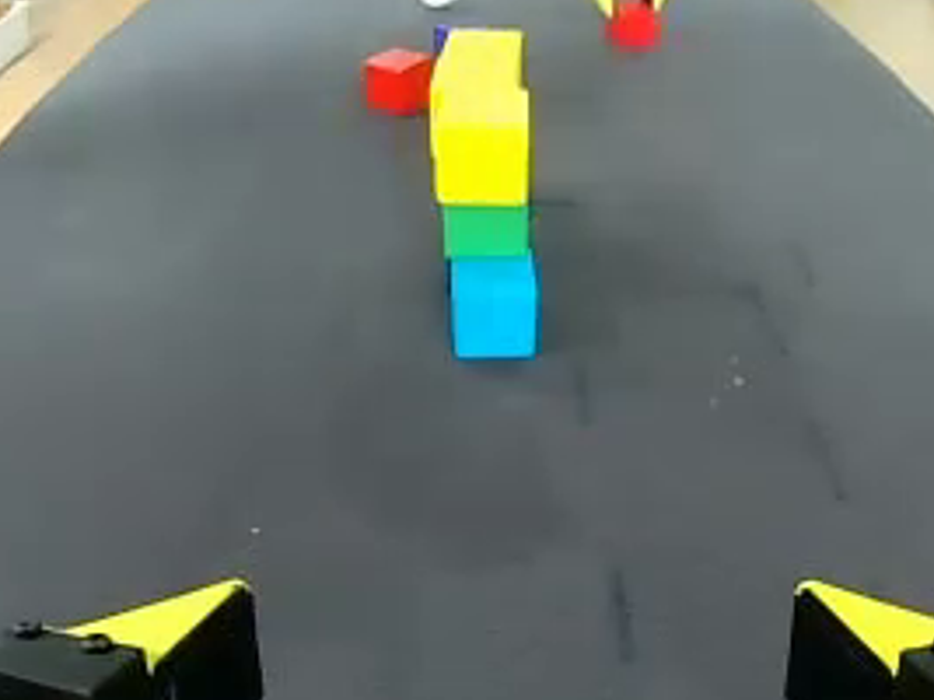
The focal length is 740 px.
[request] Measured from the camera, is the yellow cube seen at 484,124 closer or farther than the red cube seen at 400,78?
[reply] closer
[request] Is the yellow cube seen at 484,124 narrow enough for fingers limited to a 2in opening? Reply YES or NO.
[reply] YES
